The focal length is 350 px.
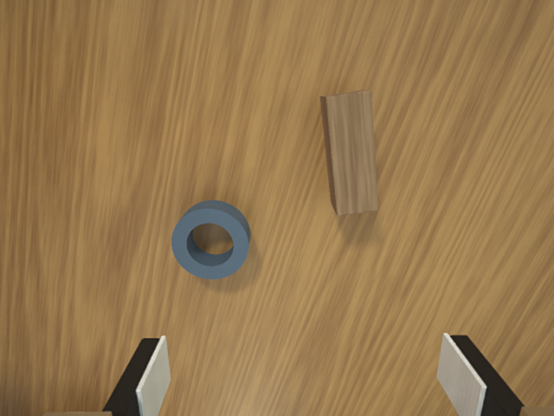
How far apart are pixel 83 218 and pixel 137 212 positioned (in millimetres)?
39

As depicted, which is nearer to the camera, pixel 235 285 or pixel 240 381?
pixel 235 285

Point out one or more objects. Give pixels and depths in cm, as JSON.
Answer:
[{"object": "block", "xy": [350, 152], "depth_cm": 20.7}]

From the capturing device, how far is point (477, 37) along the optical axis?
0.216 meters

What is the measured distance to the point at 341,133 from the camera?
20.4 centimetres

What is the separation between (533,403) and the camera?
307 millimetres

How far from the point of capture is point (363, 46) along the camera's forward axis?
21.7cm

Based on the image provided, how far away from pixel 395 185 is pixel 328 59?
96mm

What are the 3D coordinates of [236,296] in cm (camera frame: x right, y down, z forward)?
(-3.1, 6.9, 27.3)

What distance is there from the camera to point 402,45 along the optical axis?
0.217 metres

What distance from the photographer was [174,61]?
0.220 metres

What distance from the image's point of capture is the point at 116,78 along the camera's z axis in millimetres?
223

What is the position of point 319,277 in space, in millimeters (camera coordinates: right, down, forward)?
(33, 53, 268)

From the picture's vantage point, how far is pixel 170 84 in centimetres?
22.4

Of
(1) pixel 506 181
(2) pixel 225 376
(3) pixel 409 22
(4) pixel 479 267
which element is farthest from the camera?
(2) pixel 225 376

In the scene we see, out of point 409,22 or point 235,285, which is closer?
point 409,22

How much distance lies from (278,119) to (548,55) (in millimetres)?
172

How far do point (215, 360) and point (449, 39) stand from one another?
0.289 metres
